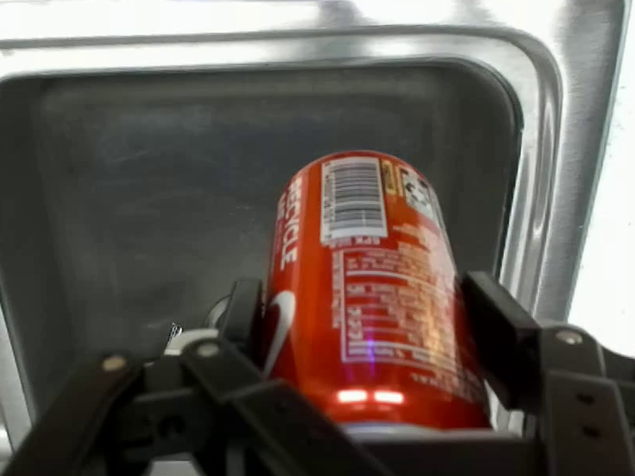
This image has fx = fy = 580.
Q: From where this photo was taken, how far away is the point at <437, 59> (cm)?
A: 35 cm.
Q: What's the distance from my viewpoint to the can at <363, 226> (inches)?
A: 6 in.
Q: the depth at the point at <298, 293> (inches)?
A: 6 in.
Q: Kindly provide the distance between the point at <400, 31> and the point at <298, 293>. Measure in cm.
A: 24 cm.
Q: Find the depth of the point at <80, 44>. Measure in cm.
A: 33 cm.
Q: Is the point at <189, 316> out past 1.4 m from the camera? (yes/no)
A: No.
